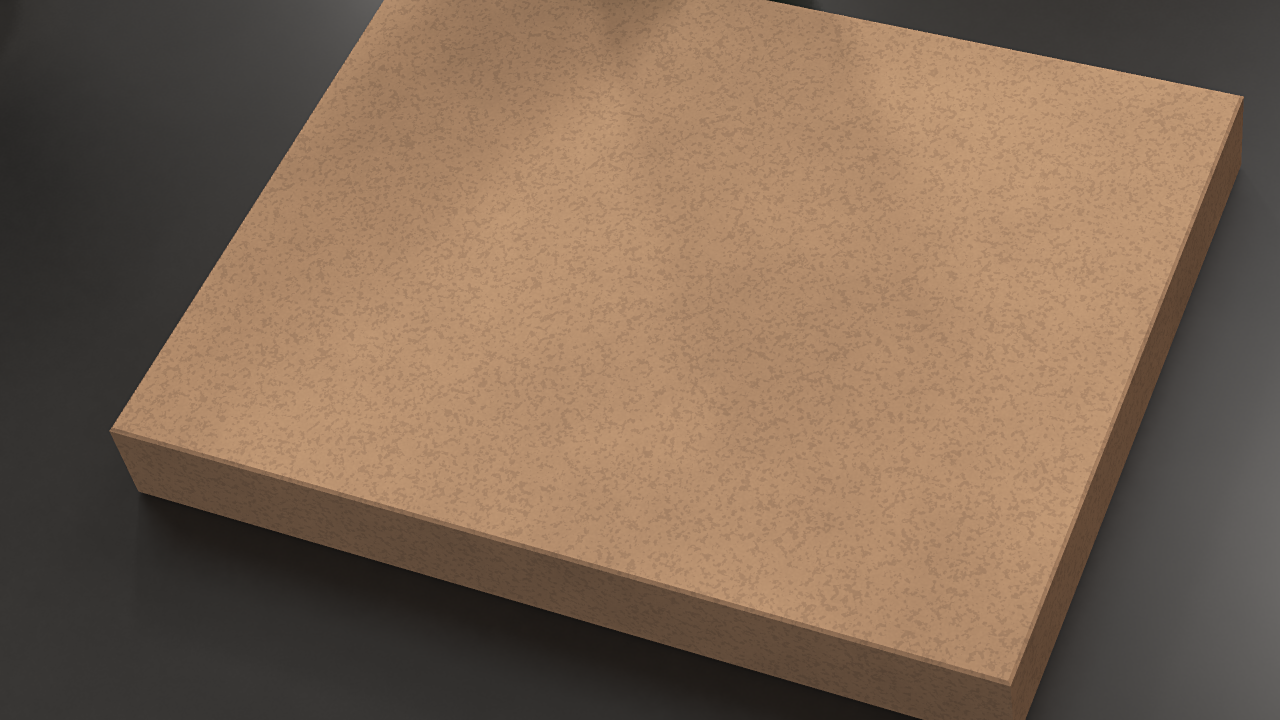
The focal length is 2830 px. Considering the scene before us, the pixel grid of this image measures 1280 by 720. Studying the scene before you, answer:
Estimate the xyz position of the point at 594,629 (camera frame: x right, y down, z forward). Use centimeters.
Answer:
(-1.1, 6.6, 69.0)

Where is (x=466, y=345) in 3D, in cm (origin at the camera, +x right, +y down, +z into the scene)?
(-4.4, -0.4, 71.4)

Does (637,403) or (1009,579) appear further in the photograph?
(637,403)

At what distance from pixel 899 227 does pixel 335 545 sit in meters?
0.164

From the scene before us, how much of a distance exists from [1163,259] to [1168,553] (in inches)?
2.91

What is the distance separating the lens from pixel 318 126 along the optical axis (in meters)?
0.769

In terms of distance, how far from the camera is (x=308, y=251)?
0.742 m

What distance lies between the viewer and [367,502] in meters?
0.689

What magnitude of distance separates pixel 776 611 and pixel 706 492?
39 mm

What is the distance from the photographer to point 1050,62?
2.447 feet

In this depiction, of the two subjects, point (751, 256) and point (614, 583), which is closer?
point (614, 583)

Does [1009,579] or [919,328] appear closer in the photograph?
[1009,579]

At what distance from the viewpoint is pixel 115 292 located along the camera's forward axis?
78.0cm

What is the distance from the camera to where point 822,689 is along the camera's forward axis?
0.669m

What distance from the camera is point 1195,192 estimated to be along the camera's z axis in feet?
2.335

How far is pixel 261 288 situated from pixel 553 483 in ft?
0.345

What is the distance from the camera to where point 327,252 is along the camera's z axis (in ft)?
2.429

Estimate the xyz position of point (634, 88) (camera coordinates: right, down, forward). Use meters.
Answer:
(-0.001, -0.073, 0.761)

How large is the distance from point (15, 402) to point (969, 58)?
27.1cm

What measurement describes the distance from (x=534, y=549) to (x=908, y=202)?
5.35 inches

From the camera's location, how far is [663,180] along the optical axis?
739 mm
